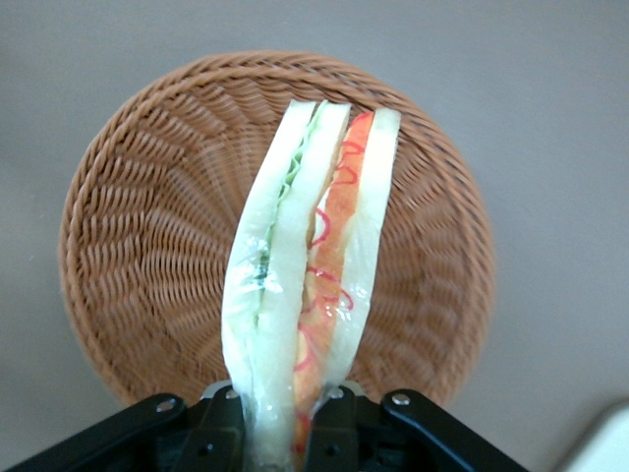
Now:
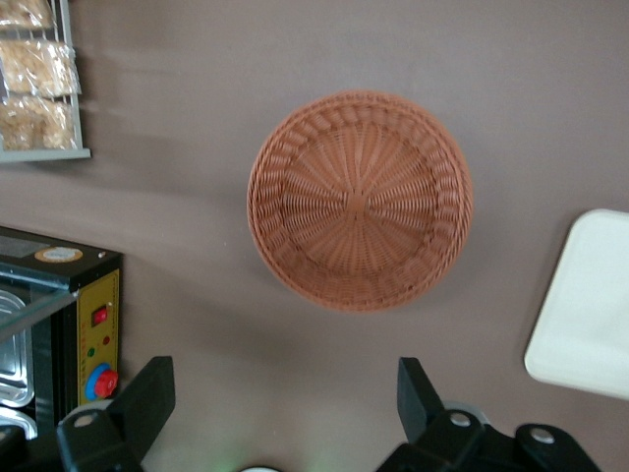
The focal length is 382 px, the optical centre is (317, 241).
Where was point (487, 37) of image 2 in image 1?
[588, 64]
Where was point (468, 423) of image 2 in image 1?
on the gripper
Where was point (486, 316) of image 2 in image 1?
out of view
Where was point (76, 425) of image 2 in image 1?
on the gripper
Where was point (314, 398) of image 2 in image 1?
out of view
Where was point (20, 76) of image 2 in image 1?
out of view
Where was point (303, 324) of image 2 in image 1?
hidden
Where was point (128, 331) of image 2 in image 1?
out of view
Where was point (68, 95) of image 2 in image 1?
out of view
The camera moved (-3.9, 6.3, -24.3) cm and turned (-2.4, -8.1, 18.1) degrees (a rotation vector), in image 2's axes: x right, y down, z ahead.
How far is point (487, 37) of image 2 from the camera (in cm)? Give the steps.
Same point in image 1: (588, 64)
Lens distortion: small
Without the rotation = (588, 64) rotated by (2.4, 8.1, -18.1) degrees = (602, -73)
Disparity in x = 602 − 487 = 115 px
Pixels from centre = 602 − 317 = 285 px
Depth = (focal length × move right − pixels from centre × move ahead) ÷ disparity = (382 × (-3.9) − 285 × (-24.3)) ÷ 115 = (-1489.8 − (-6925.5)) ÷ 115 = 5435.7 ÷ 115 = 47.3 cm
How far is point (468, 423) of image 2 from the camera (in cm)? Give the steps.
Same point in image 1: it moves with the camera, so can't triangulate
Depth ≈ 10.2 cm
